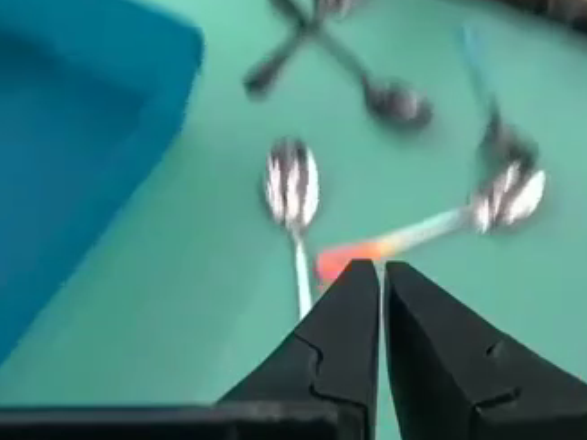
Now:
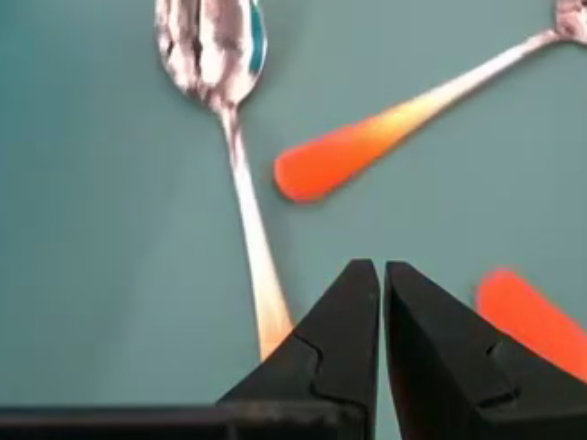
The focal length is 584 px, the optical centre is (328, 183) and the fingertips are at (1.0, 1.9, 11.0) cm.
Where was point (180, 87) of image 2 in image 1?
[273, 210]
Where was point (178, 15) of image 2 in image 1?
[277, 173]
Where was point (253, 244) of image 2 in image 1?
[303, 302]
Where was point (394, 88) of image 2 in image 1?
[384, 229]
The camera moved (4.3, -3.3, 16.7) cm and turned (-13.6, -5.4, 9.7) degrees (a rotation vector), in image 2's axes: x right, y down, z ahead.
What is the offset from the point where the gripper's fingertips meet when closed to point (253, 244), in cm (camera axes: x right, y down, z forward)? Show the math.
In image 1: (303, 302)
Lens distortion: small
With the camera's turn undone = (303, 302) rotated by (13.6, 5.4, -9.7) degrees = (366, 160)
Shift in x = 366 − 253 = 113 px
Pixels from centre = 366 − 328 = 38 px
Depth = (focal length × move right − pixels from centre × move ahead) ÷ shift = (584 × 4.3 − 38 × 16.7) ÷ 113 = (2511.2 − 634.6) ÷ 113 = 1876.6 ÷ 113 = 16.6 cm
Right of the camera = (x − centre x) × depth ÷ focal length = (253 − 328) × 16.6 ÷ 584 = -2.1 cm
Down from the camera = (y − centre y) × depth ÷ focal length = (244 − 183) × 16.6 ÷ 584 = 1.7 cm
From the fingertips = (right, down, depth) − fingertips = (-2.1, 1.7, 16.6) − (1.0, 1.9, 11.0) = (-3.1, -0.2, 5.6) cm
Would closing now pinch that exact spot? no
